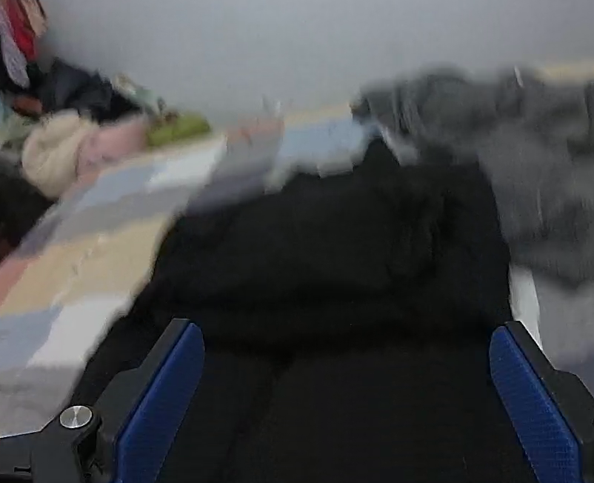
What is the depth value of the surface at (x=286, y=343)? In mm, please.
471 mm.
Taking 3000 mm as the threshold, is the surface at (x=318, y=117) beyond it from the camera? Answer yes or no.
No.
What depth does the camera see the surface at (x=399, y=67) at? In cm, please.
184.5 cm.
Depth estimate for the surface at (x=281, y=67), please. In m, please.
1.919 m.
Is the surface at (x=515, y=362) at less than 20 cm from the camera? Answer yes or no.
Yes.
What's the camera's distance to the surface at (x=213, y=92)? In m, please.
2.032 m.
